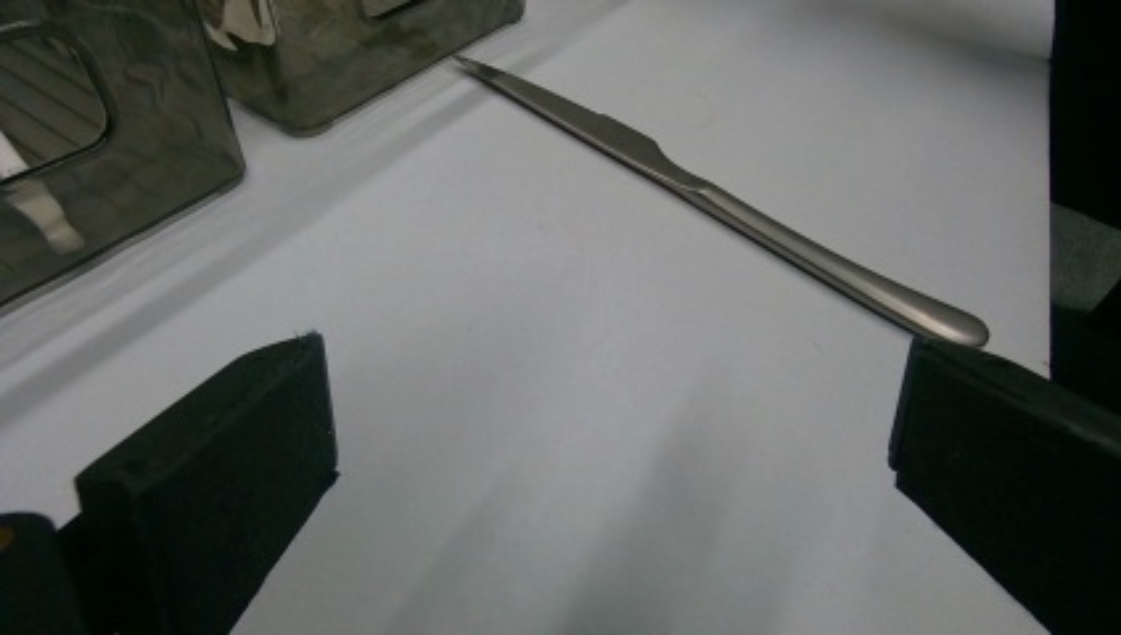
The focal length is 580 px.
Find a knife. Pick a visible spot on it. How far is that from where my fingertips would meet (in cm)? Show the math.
Where the fingertips would meet: at (609, 355), depth ≈ 11.4 cm
Knife: at (741, 212), depth ≈ 21.4 cm
Forward = object depth - fingertip depth = 21.4 - 11.4 = 10.0 cm
Right of the fingertips ≈ 5.8 cm
Down from the fingertips ≈ -4.7 cm
Distance = √(forward² + right² + down²) = √(10.0² + 5.8² + (-4.7)²) = 12.5 cm
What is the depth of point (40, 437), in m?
0.132
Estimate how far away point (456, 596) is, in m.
0.123
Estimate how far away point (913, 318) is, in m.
0.192
